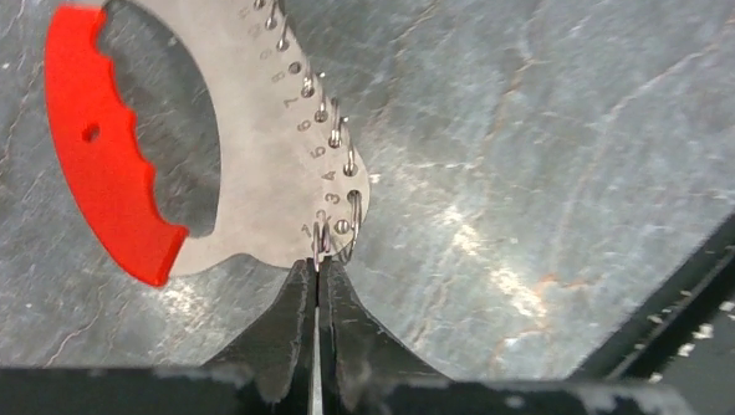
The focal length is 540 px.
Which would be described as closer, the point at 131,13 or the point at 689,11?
the point at 131,13

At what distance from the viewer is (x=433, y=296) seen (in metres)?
0.230

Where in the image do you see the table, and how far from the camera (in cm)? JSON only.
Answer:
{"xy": [536, 131], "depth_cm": 23.6}

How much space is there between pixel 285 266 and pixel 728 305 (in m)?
0.217

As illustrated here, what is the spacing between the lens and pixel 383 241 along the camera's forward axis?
22.4cm

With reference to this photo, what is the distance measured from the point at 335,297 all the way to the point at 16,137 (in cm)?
15.7

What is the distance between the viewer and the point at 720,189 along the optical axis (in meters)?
0.255

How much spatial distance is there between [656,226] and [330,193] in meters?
0.169

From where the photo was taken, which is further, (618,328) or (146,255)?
(618,328)

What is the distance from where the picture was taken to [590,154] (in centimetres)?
24.1

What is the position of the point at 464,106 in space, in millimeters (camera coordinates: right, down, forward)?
(40, -42, 229)

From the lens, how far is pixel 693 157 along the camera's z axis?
9.90 inches

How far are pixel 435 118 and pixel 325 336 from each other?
0.149 m

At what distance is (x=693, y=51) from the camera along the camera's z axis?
24.9cm

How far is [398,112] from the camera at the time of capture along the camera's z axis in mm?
223

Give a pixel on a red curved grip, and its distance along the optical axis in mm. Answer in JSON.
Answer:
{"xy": [101, 144], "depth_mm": 167}

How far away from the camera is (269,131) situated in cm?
16.3

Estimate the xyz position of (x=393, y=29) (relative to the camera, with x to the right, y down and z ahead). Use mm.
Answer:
(10, -73, 221)

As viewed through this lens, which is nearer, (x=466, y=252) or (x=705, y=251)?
(x=466, y=252)

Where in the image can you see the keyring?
(261, 144)
